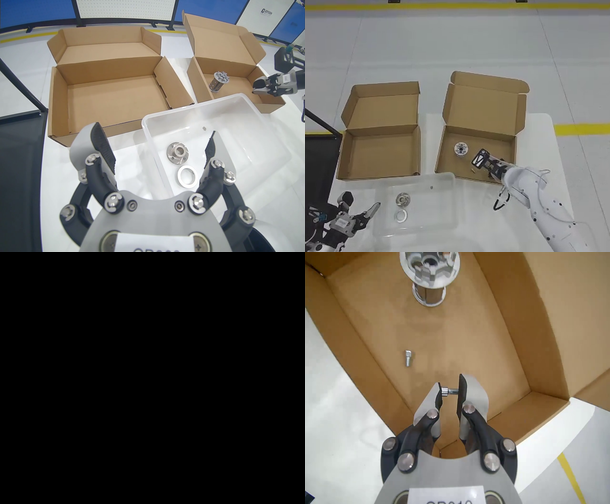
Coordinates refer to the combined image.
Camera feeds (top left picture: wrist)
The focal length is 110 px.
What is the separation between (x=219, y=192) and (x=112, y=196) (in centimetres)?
6.5

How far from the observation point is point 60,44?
14.26 inches

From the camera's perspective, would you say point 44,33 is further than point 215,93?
Yes

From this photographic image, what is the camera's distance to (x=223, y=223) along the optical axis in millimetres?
66

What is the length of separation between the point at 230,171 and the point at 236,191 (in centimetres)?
1.3

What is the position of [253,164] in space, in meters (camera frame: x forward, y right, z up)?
(0.308, 0.296, -0.108)

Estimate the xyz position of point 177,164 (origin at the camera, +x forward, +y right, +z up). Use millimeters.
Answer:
(288, 69, -94)

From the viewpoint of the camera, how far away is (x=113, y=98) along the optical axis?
14.04 inches

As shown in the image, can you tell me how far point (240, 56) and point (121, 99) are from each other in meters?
0.53

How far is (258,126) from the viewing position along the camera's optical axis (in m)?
0.28

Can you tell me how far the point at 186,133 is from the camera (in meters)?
0.34

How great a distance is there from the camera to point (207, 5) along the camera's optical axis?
150.9 cm

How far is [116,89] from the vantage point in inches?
14.67

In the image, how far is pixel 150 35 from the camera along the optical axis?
1.369 ft

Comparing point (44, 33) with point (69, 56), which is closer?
point (69, 56)

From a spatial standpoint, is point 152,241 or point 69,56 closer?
point 152,241

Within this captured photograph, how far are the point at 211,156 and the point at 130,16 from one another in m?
2.10
